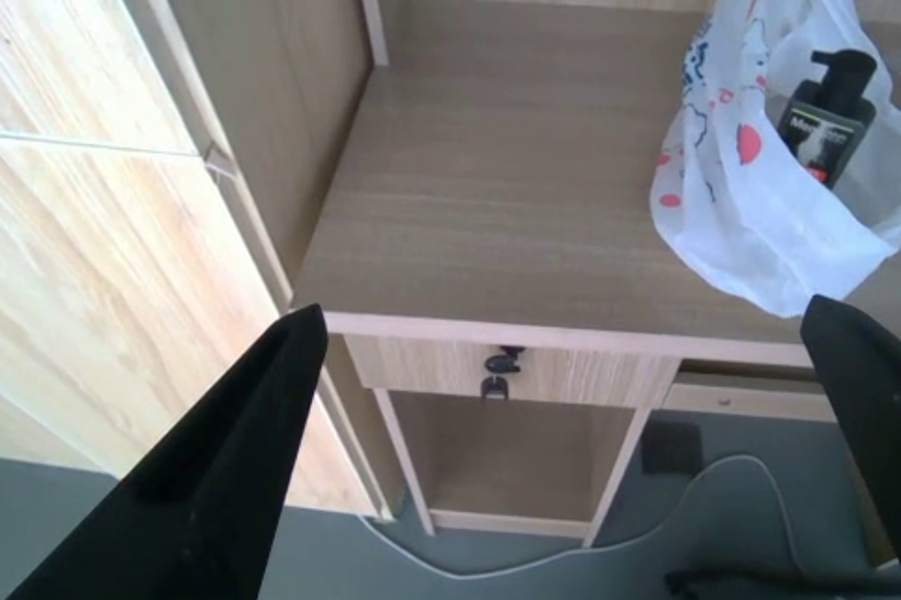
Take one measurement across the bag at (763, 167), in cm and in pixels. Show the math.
Real size: about 20.1 cm
Edges: (674, 250), (881, 58)
Apparent size = sqrt((881 - 674)^2 + (250 - 58)^2) = 282 px
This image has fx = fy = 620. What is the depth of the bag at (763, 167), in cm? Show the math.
Distance from the camera = focal length * real size / apparent size = 620 * 20.1 / 282 = 44.2 cm
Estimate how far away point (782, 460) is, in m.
1.164
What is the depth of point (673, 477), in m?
1.147
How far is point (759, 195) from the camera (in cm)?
43.9
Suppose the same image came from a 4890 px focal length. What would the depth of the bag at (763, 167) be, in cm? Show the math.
Distance from the camera = focal length * real size / apparent size = 4890 * 20.1 / 282 = 348.5 cm
